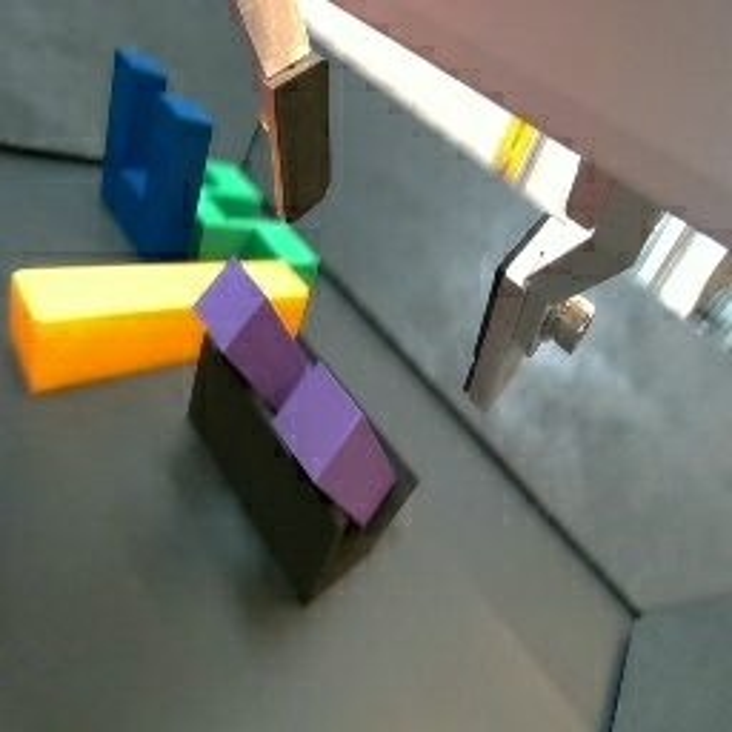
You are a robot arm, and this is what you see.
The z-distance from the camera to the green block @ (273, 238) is 0.433 m.
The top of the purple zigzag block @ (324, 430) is 0.091 m above the table.
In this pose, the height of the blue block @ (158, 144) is 0.100 m.
